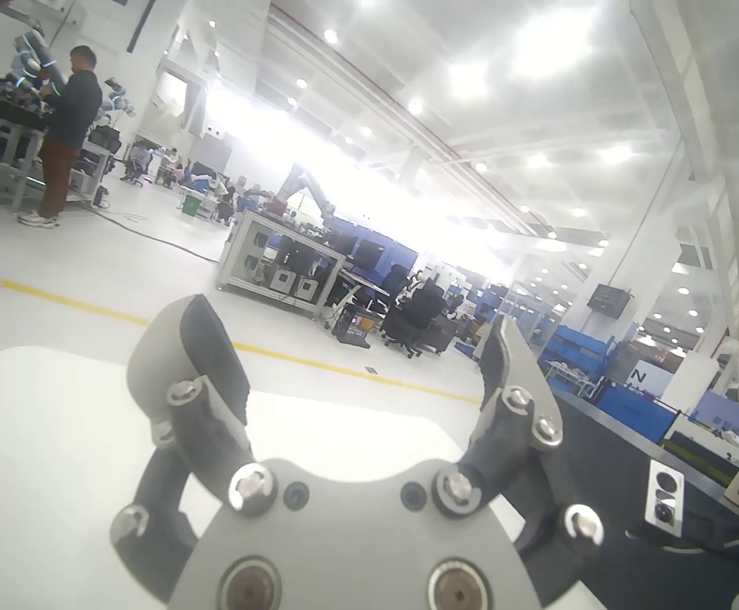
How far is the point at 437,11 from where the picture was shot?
4.197m

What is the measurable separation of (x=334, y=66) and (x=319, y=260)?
16.987 ft

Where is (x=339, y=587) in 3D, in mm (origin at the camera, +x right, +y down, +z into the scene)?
(-5, 68, 63)

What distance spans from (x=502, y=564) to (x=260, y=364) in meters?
2.263

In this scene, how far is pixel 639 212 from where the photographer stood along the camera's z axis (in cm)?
505.5

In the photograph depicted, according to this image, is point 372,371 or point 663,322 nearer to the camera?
point 372,371

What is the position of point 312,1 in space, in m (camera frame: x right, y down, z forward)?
(-0.915, -5.880, 4.941)

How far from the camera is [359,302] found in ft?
13.291

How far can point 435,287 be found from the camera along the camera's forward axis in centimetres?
420.0

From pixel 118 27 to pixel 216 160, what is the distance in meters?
3.045

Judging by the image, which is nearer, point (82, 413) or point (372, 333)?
point (82, 413)

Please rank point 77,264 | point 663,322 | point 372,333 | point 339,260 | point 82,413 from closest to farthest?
point 82,413, point 77,264, point 339,260, point 372,333, point 663,322

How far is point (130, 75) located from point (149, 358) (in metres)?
7.690

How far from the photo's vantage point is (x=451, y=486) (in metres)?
0.078

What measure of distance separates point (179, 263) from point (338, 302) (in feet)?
6.628

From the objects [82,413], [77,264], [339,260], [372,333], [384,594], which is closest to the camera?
[384,594]

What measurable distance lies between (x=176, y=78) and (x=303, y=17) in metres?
3.170

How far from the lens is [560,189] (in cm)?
666.9

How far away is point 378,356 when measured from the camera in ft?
12.048

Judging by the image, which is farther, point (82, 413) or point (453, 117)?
point (453, 117)

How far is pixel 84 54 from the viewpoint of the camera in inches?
79.89

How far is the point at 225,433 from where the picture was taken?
0.095m

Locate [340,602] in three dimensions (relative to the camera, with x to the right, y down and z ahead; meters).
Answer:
(-0.004, 0.070, 0.061)
